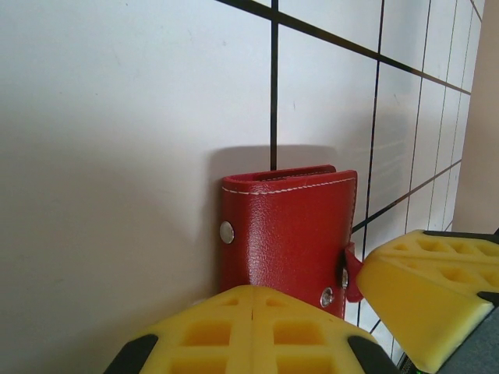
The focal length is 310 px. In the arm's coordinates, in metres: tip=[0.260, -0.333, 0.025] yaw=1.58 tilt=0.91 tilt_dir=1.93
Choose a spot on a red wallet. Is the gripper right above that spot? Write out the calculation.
Red wallet: pixel (286, 225)
Where the gripper would land: (218, 285)
Error right in the picture ~ 0.015 m
Error up in the picture ~ 0.020 m
Picture right, in the arm's axes = (cos(yaw), sin(yaw)) = (cos(1.58), sin(1.58)) = (-0.009, 1.000)
Picture up, in the arm's axes = (-sin(yaw), cos(yaw)) = (-1.000, -0.009)
Move = error right * picture right + error up * picture up = 0.015 * (-0.009, 1.000) + 0.020 * (-1.000, -0.009) = (-0.020, 0.015) m
New position = tip + move = (0.260, -0.333) + (-0.020, 0.015) = (0.240, -0.318) m
Length of the move = sqrt((-0.020)**2 + 0.015**2) = 0.025 m
Lined up (within 0.02 m)? 0.025 >= 0.02, so no
